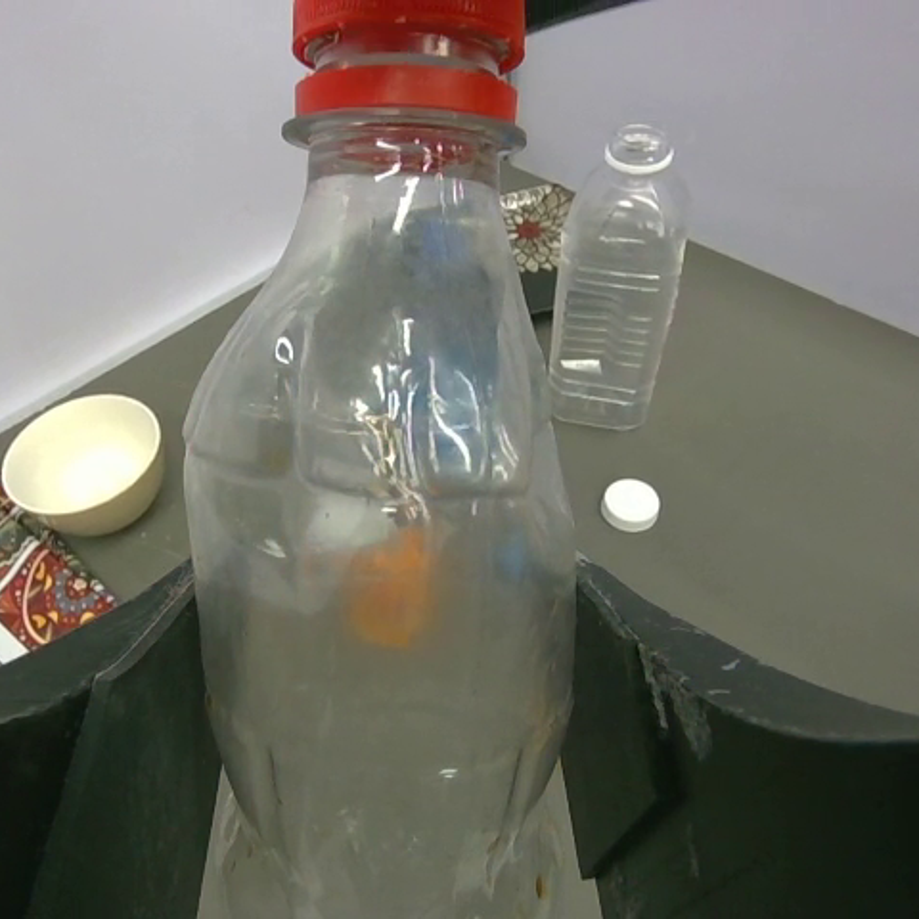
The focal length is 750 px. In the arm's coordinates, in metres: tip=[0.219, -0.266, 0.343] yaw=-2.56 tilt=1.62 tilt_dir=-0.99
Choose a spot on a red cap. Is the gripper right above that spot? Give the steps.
Red cap: at (332, 90)
Going straight down, the gripper lands at: (391, 557)
Offset right in the picture ≈ 0.001 m
Offset up in the picture ≈ 0.005 m
Picture right, in the arm's axes = (cos(yaw), sin(yaw)) = (cos(-2.56), sin(-2.56)) = (-0.836, -0.549)
Picture up, in the arm's axes = (-sin(yaw), cos(yaw)) = (0.549, -0.836)
Move = offset right × picture right + offset up × picture up = 0.001 × (-0.836, -0.549) + 0.005 × (0.549, -0.836) = (0.002, -0.005) m
Target = tip + move = (0.219, -0.266) + (0.002, -0.005) = (0.221, -0.271) m
Length of the move = √(0.002² + (-0.005)²) = 0.005 m
Lined up (within 0.02 m)? 0.005 < 0.02, so yes
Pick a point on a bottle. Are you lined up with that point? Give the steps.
Bottle: at (380, 515)
Going straight down, the gripper lands at: (391, 557)
Offset right in the picture ≈ 0.004 m
Offset up in the picture ≈ -0.032 m, ignoring height (the point only appears above the landing spot because of the viewpoint)
Picture right, in the arm's axes = (cos(yaw), sin(yaw)) = (cos(-2.56), sin(-2.56)) = (-0.836, -0.549)
Picture up, in the arm's axes = (-sin(yaw), cos(yaw)) = (0.549, -0.836)
Move = offset right × picture right + offset up × picture up = 0.004 × (-0.836, -0.549) + (-0.032) × (0.549, -0.836) = (-0.021, 0.025) m
Target = tip + move = (0.219, -0.266) + (-0.021, 0.025) = (0.198, -0.241) m
Length of the move = √((-0.021)² + 0.025²) = 0.033 m
Lined up (within 0.02 m)? 0.033 ≥ 0.02, so no
